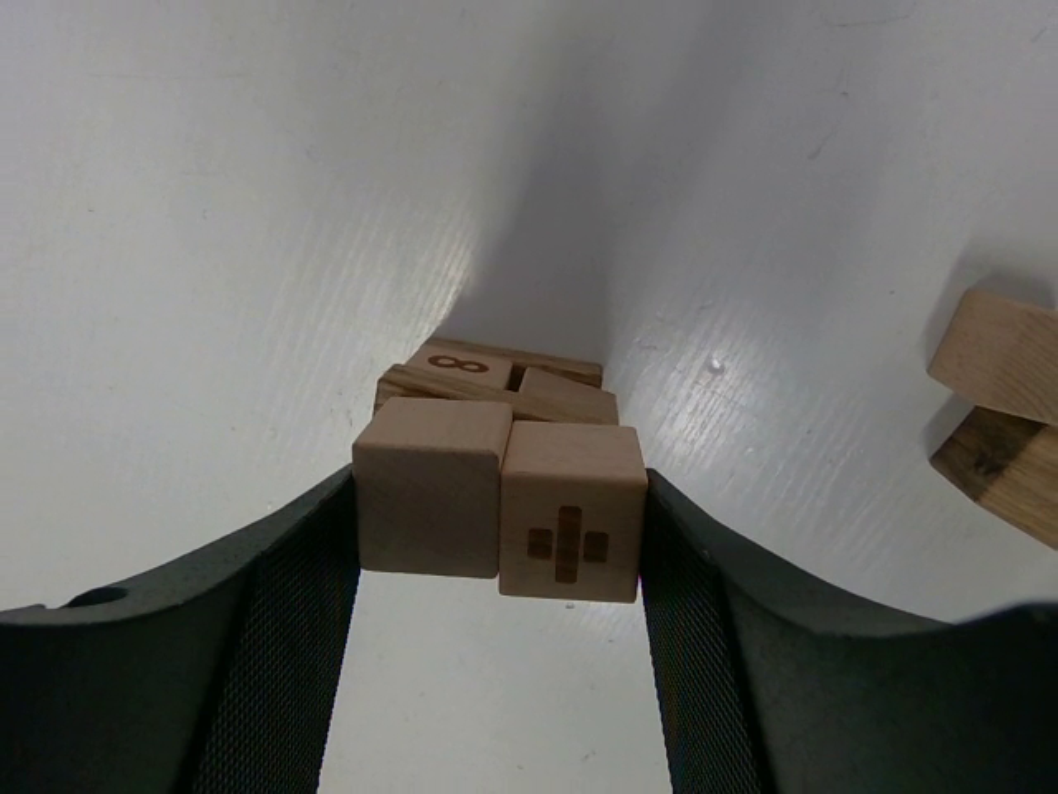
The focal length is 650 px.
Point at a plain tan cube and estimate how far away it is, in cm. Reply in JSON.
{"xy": [427, 455], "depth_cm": 13.0}
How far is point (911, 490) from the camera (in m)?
0.223
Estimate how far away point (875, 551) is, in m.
0.233
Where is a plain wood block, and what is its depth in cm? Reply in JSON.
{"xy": [997, 354], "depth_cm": 18.1}
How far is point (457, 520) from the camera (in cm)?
13.4
